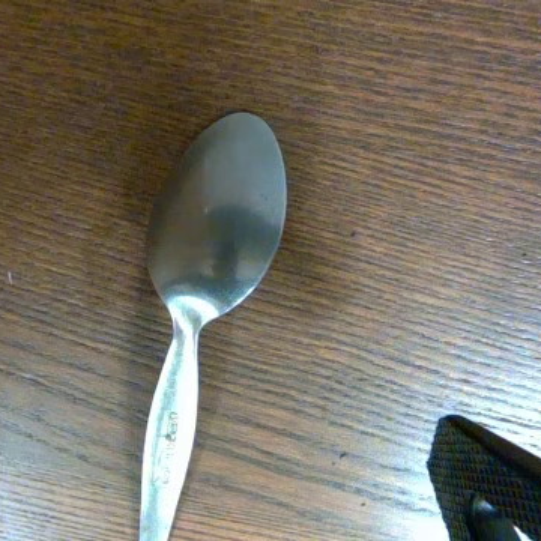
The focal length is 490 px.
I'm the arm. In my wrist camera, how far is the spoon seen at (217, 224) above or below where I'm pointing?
In the end effector's frame, the spoon seen at (217, 224)'s up/down displacement from the approach line is 3.6 centimetres up.
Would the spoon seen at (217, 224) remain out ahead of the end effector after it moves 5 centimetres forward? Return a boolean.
False
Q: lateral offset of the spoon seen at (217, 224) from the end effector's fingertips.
The horizontal offset in the image from the tool tip to the spoon seen at (217, 224) is 0.4 centimetres right.
